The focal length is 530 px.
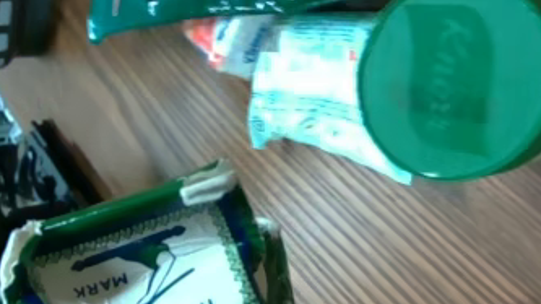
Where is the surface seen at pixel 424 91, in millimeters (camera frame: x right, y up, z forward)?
(50, 19, 181)

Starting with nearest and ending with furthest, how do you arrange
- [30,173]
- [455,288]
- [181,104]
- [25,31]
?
1. [455,288]
2. [181,104]
3. [25,31]
4. [30,173]

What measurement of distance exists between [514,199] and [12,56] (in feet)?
1.62

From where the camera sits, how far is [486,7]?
0.17 meters

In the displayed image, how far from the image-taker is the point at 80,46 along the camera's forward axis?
0.51 metres

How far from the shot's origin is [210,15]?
30.5 centimetres

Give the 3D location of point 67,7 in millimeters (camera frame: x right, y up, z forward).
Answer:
(-203, 145, 515)

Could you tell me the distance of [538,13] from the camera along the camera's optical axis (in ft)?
0.51

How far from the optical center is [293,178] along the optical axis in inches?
13.21

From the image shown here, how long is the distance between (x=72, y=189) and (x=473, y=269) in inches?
15.36

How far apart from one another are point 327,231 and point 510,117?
173 millimetres

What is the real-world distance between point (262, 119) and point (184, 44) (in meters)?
0.13

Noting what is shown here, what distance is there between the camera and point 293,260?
1.128ft

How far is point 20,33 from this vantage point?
20.79 inches

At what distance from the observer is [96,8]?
400 millimetres

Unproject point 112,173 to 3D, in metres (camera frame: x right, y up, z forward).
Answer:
(-0.152, -0.020, 0.495)

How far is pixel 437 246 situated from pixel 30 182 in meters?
0.46

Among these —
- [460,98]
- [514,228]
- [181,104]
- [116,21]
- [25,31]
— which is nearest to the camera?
[460,98]

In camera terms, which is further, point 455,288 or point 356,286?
point 356,286

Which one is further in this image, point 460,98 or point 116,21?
point 116,21

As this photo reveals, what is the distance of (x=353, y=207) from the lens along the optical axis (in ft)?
1.01

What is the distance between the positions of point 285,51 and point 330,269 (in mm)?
132

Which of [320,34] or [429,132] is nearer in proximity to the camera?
[429,132]
